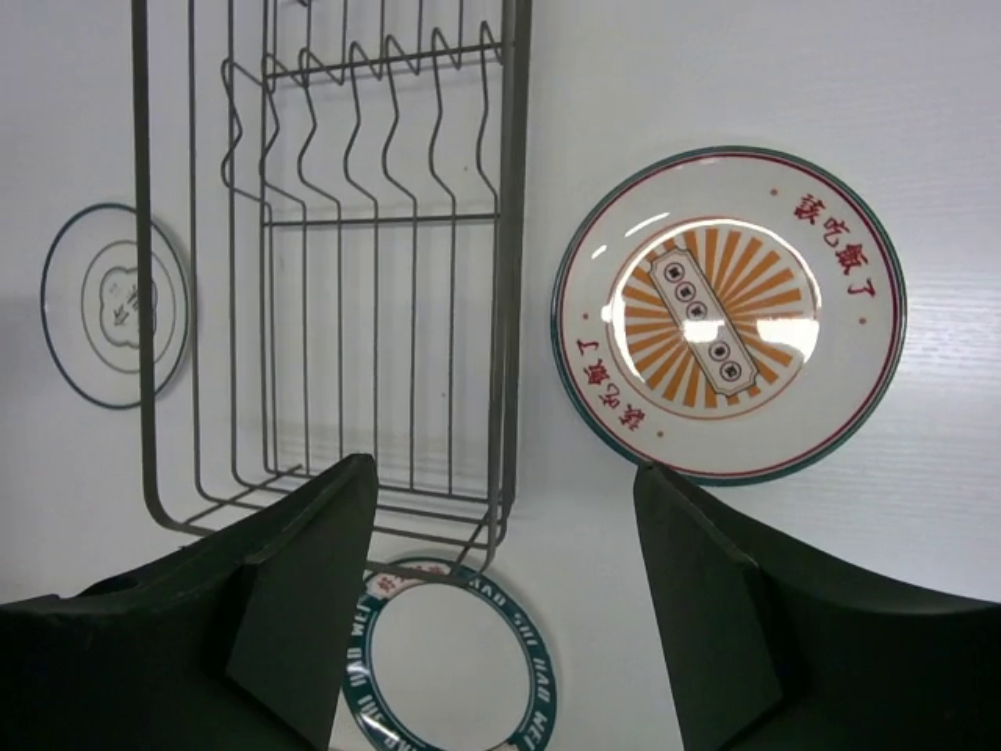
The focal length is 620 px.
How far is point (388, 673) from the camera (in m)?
0.48
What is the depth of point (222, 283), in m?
0.51
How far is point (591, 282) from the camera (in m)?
0.40
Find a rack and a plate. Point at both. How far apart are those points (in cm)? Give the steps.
Rack: pixel (349, 188), depth ~ 46.0 cm
Plate: pixel (731, 304), depth ~ 37.6 cm
Offset in the image plane ~ 27.4 cm
Depth offset = 46.0 - 37.6 = 8.4 cm
Total distance = sqrt(offset in the image plane**2 + depth offset**2) = sqrt(27.4**2 + 8.4**2) = 28.7 cm
